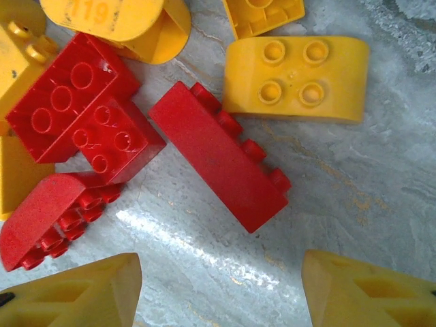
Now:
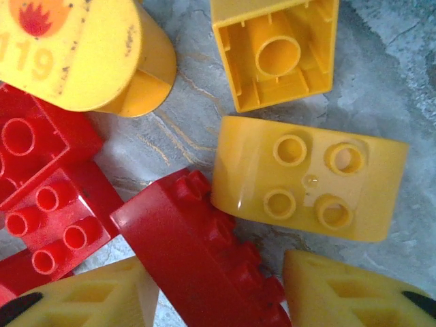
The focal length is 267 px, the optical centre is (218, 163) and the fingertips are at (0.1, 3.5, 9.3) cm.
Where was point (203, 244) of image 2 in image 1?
[217, 123]
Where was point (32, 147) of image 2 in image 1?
[91, 81]
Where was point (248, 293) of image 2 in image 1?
[256, 160]
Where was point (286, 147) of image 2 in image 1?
[270, 50]
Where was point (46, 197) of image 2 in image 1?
[101, 116]
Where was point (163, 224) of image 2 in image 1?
[186, 109]
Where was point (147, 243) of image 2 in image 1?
[175, 124]
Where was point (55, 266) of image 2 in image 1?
[108, 166]
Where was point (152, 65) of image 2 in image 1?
[174, 10]
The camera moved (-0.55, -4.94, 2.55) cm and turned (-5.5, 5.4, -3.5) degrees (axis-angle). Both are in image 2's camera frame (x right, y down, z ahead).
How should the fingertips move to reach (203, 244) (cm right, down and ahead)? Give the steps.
In image 1: (217, 123)
Lens distortion: small
With the camera's turn undone = (217, 123) rotated by (5.5, -5.4, 3.5) degrees = (195, 95)
Shift in y = 95 − 244 = -149 px
Pixels from centre = 95 − 163 = -68 px
Depth = (focal length × move down − pixels from centre × move ahead) / shift = (267 × (-4.94) − (-68) × 2.55) / (-149) = (-1318.98 − (-173.4)) / (-149) = -1145.58 / (-149) = 7.7 cm
Right of the camera = (x − centre x) × depth / focal length = (203 − 218) × 7.7 / 267 = -0.4 cm
Down from the camera = (y − centre y) × depth / focal length = (244 − 163) × 7.7 / 267 = 2.3 cm
From the fingertips = (right, down, depth) − fingertips = (-0.4, 2.3, 7.7) − (0.1, 3.5, 9.3) = (-0.5, -1.2, -1.6) cm
Between the fingers? maybe
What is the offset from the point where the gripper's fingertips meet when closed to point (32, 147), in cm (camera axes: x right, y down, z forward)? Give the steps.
In image 1: (91, 81)
Lens distortion: small
With the camera's turn undone = (91, 81) rotated by (5.5, -5.4, 3.5) degrees = (60, 38)
Shift in y = 38 − 147 = -109 px
Pixels from centre = 38 − 163 = -125 px
Depth = (focal length × move down − pixels from centre × move ahead) / shift = (267 × (-4.94) − (-125) × 2.55) / (-109) = (-1318.98 − (-318.75)) / (-109) = -1000.23 / (-109) = 9.2 cm
Right of the camera = (x − centre x) × depth / focal length = (32 − 218) × 9.2 / 267 = -6.4 cm
Down from the camera = (y − centre y) × depth / focal length = (147 − 163) × 9.2 / 267 = -0.6 cm
From the fingertips = (right, down, depth) − fingertips = (-6.4, -0.6, 9.2) − (0.1, 3.5, 9.3) = (-6.5, -4.1, -0.1) cm
Between the fingers? no
